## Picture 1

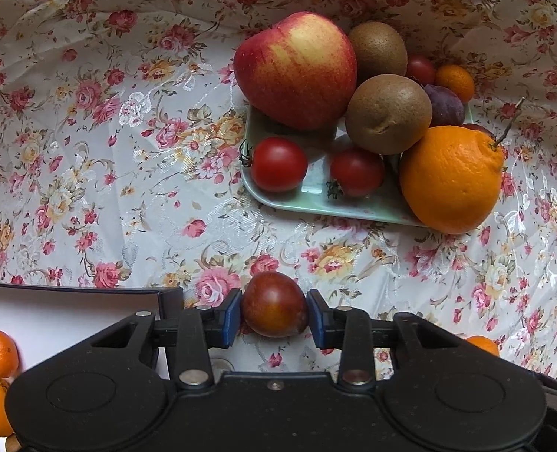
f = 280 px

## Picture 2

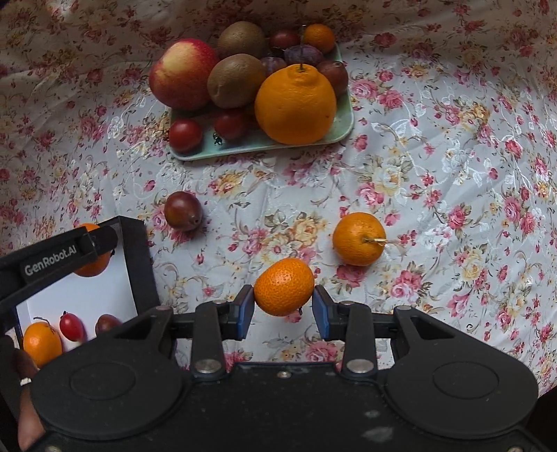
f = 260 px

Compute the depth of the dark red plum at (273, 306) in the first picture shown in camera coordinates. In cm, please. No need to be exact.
13cm

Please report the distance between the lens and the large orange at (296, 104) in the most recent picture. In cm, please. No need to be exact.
17cm

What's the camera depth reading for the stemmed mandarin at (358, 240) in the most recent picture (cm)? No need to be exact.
18cm

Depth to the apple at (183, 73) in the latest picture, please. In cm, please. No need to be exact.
18cm

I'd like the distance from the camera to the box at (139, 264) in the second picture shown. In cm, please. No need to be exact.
21cm

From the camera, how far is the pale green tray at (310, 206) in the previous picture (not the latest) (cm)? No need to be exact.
17cm

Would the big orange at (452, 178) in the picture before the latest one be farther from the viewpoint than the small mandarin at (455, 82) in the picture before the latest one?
no

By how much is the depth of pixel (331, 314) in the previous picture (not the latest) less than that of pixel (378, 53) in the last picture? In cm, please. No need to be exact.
12cm

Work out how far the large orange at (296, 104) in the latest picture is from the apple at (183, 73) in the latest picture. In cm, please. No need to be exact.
11cm

